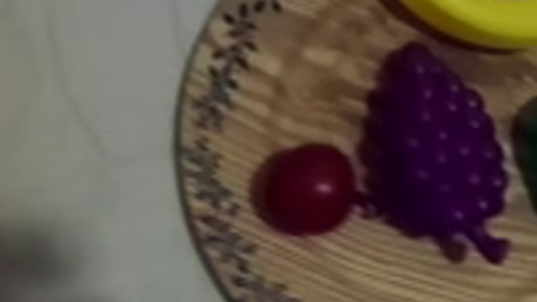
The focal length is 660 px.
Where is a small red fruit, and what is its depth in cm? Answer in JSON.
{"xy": [307, 188], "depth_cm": 34.5}
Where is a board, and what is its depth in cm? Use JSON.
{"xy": [278, 96], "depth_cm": 38.5}
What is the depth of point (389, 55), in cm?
40.6
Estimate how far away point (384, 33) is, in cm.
40.7
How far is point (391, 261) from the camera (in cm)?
39.8
